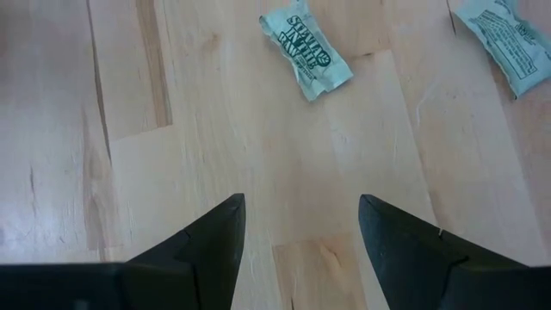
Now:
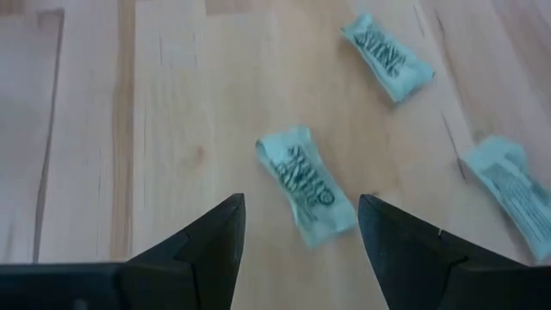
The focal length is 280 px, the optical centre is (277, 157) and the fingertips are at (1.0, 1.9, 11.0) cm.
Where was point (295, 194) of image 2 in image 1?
[296, 58]
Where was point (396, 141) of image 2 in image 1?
[390, 3]
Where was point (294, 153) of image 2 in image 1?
[293, 22]
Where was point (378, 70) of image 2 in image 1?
out of view
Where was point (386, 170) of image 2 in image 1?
[379, 31]
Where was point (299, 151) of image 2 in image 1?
[297, 20]
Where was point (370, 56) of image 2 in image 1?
out of view
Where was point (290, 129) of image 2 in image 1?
[290, 4]
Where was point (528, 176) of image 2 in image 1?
[515, 16]
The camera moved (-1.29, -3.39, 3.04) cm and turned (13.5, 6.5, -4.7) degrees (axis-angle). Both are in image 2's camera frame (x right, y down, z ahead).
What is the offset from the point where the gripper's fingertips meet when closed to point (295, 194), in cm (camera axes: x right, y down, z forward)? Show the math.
Match in image 1: (296, 58)
Lens distortion: small
With the camera's turn undone = (296, 58) rotated by (-13.5, -6.5, 4.7) degrees = (269, 128)
Shift in y = 128 − 194 = -66 px
Pixels from centre = 128 − 157 = -29 px
Depth = (focal length × move down − pixels from centre × move ahead) ÷ shift = (280 × (-3.39) − (-29) × 3.04) ÷ (-66) = (-949.2 − (-88.16)) ÷ (-66) = -861.04 ÷ (-66) = 13.0 cm
Right of the camera = (x − centre x) × depth ÷ focal length = (295 − 277) × 13.0 ÷ 280 = 0.8 cm
Down from the camera = (y − centre y) × depth ÷ focal length = (194 − 157) × 13.0 ÷ 280 = 1.7 cm
Offset = (right, down, depth) − fingertips = (0.8, 1.7, 13.0) − (1.0, 1.9, 11.0) = (-0.2, -0.2, 2.0) cm
Would the fingertips close on that exact spot? no
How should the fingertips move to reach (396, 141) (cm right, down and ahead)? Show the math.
Match in image 1: (390, 3)
Lens distortion: small
With the camera's turn undone = (390, 3) rotated by (-13.5, -6.5, 4.7) degrees = (355, 91)
Shift in y = 91 − 141 = -50 px
Pixels from centre = 91 − 157 = -66 px
Depth = (focal length × move down − pixels from centre × move ahead) ÷ shift = (280 × (-3.39) − (-66) × 3.04) ÷ (-50) = (-949.2 − (-200.64)) ÷ (-50) = -748.56 ÷ (-50) = 15.0 cm
Right of the camera = (x − centre x) × depth ÷ focal length = (396 − 277) × 15.0 ÷ 280 = 6.4 cm
Down from the camera = (y − centre y) × depth ÷ focal length = (141 − 157) × 15.0 ÷ 280 = -0.9 cm
Offset = (right, down, depth) − fingertips = (6.4, -0.9, 15.0) − (1.0, 1.9, 11.0) = (5.4, -2.8, 4.0) cm
Would the fingertips close on that exact spot? no
